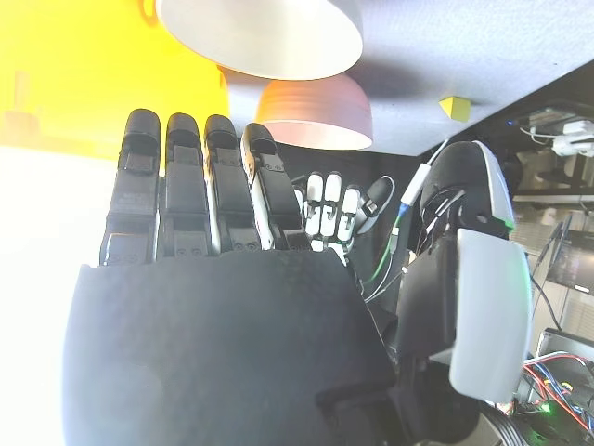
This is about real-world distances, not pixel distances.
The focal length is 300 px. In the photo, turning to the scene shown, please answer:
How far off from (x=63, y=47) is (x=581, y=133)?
113.9 cm

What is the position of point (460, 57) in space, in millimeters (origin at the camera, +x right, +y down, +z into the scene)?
(157, -176, 275)

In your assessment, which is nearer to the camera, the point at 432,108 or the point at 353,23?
the point at 353,23

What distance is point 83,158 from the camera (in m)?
0.18

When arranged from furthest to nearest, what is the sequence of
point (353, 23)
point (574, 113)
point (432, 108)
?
point (574, 113), point (432, 108), point (353, 23)

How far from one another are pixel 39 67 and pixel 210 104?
0.474ft

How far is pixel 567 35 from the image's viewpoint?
21.6 centimetres

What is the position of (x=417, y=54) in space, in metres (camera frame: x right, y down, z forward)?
(0.117, -0.181, 0.282)

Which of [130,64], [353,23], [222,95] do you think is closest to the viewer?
[353,23]

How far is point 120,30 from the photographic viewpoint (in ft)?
0.63

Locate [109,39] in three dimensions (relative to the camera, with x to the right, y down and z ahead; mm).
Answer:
(-126, -133, 187)

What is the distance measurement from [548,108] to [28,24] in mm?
1042

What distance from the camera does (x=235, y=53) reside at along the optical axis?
0.21 metres

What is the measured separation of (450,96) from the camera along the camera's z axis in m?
0.37

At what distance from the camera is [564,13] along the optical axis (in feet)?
0.64

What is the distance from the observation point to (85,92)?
17.9 centimetres

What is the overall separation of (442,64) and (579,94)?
692mm

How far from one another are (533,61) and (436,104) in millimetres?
152

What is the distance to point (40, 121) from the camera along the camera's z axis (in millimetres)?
161

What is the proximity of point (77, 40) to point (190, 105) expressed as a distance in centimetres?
9.5

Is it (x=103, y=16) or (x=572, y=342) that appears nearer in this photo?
(x=103, y=16)

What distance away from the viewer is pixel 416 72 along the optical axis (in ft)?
1.06
